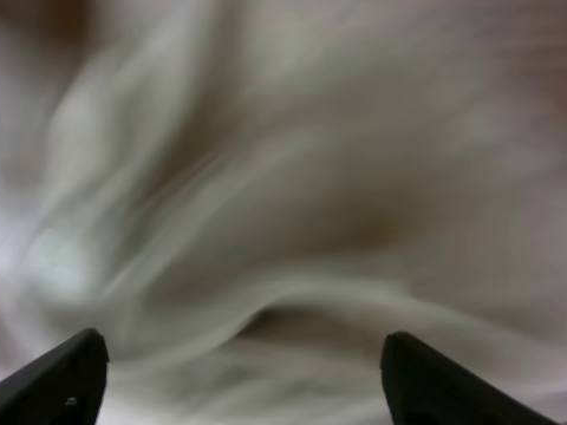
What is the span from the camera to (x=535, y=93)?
14.6 cm

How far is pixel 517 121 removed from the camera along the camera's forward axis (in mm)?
149

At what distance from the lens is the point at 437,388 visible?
74mm

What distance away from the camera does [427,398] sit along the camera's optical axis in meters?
0.078

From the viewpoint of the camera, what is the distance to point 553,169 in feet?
0.497

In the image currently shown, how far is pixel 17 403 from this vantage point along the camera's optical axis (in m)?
0.056

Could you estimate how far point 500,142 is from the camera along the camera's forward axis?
0.495ft

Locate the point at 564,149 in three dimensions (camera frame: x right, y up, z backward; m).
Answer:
(0.101, 0.023, -0.149)

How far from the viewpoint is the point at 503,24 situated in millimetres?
142

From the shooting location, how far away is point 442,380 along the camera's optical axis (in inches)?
2.87

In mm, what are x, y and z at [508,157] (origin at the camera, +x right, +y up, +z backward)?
(84, 21, -152)

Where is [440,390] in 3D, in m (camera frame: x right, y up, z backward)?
(0.028, -0.033, -0.073)
